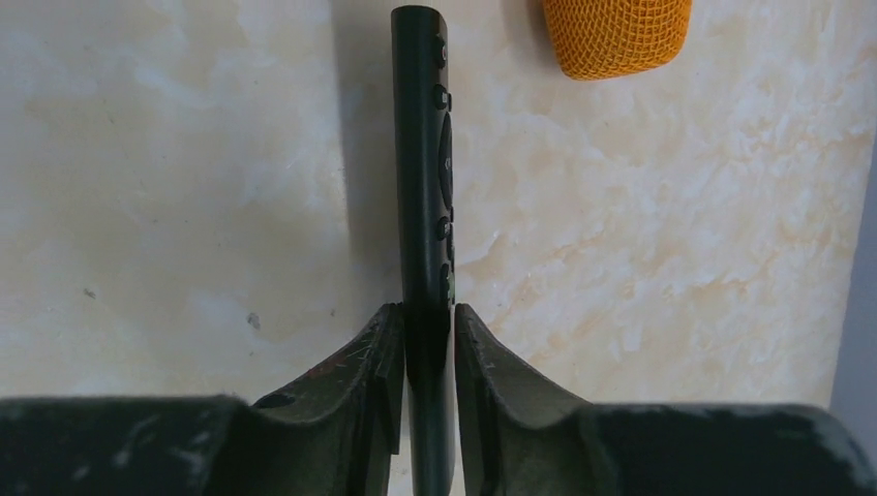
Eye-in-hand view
(1) How far would my fingertips travel in a straight line to get to the black remote located at (420,155)? In millimeters, please. No need to be exact. Don't use digits.
Solution: Fifty-four millimetres
